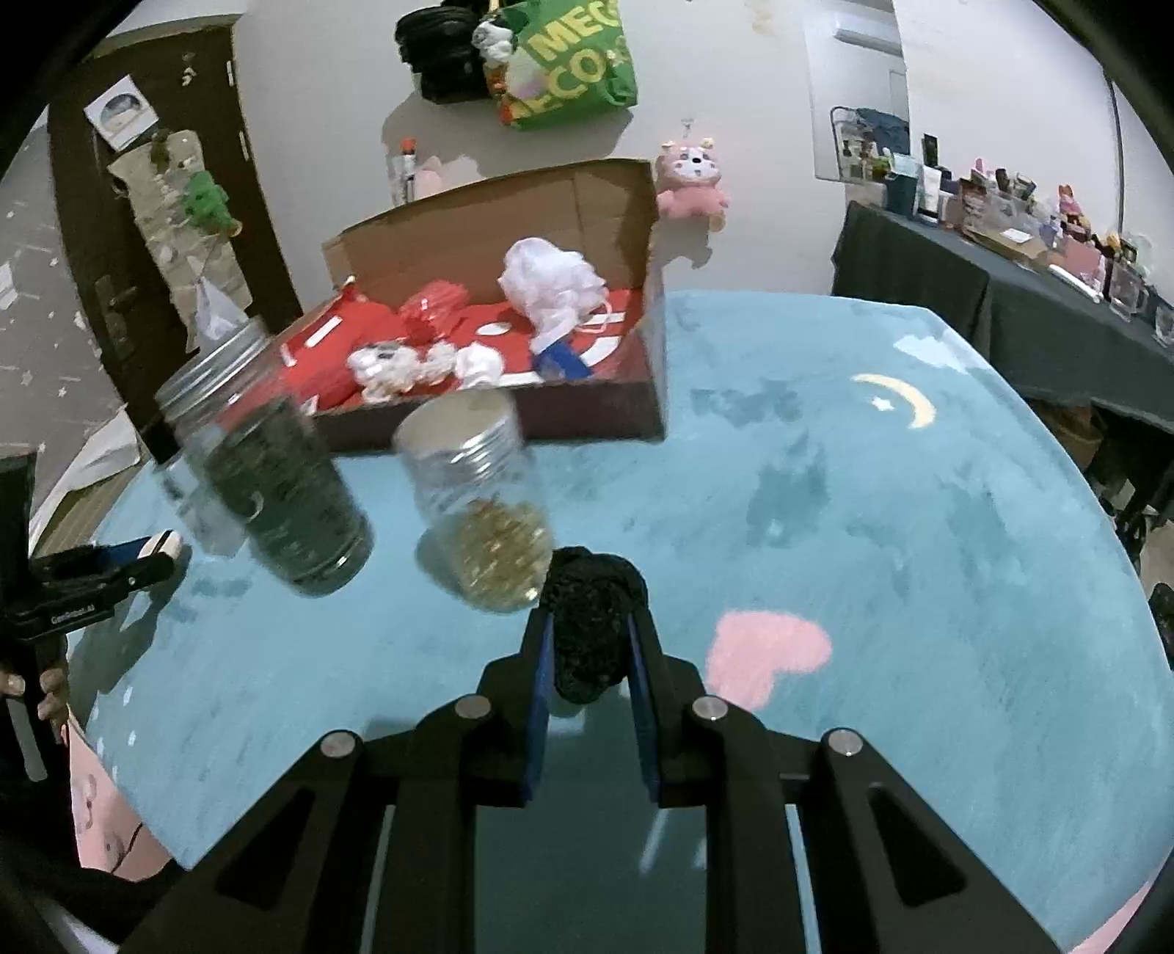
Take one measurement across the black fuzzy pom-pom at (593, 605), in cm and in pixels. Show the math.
Real size ~ 4.4 cm
Endpoints: (570, 701), (607, 554)
Apparent size = sqrt((607 - 570)**2 + (701 - 554)**2) = 152 px
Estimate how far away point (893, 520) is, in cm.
17.5
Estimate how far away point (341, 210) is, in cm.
106.1
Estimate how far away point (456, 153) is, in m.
0.926
